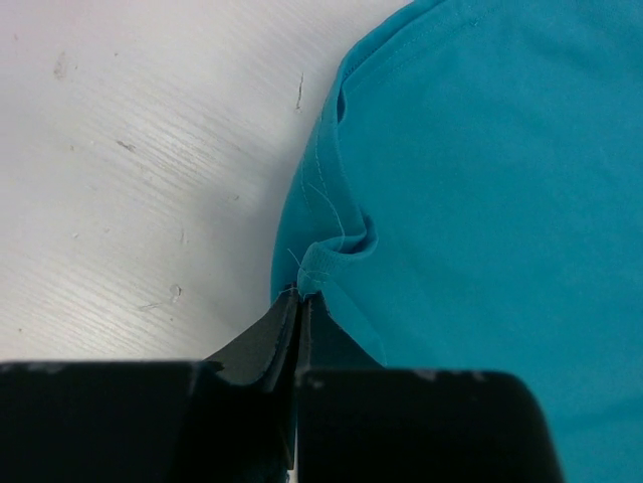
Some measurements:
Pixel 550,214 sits 23.5 cm from the camera.
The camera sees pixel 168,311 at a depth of 19.7 cm.
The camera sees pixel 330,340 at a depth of 9.0 cm.
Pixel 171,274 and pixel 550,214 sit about 21.7 cm from each other.
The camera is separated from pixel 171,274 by 19.5 cm.
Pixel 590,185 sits 23.7 cm from the camera.
